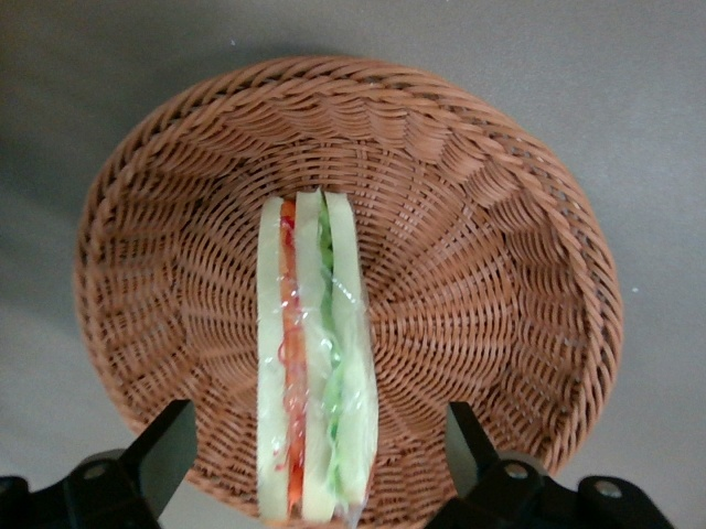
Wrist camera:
What's the camera's distance to pixel (450, 28)?
Answer: Seen from the camera, pixel (450, 28) lies at a depth of 21.1 centimeters.
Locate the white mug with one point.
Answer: I can't spot any white mug.
depth of the basket near (517, 331)
Answer: The basket near (517, 331) sits 25.3 centimeters from the camera.
distance from camera to pixel (293, 136)?
Answer: The scene depth at pixel (293, 136) is 22.6 centimeters.
